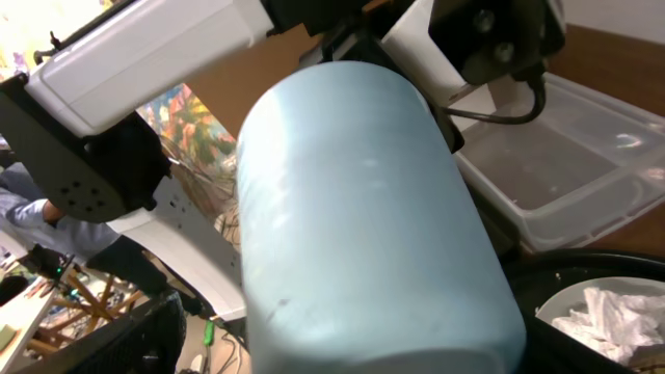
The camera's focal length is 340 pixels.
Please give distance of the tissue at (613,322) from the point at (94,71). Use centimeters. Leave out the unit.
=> 49.6
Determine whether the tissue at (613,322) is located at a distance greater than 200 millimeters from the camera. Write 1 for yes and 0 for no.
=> 1
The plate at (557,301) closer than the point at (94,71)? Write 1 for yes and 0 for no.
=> 0
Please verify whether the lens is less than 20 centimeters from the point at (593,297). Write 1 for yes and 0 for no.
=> 0
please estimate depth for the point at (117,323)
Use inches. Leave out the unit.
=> 2.8
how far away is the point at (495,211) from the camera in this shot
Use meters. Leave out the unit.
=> 0.493
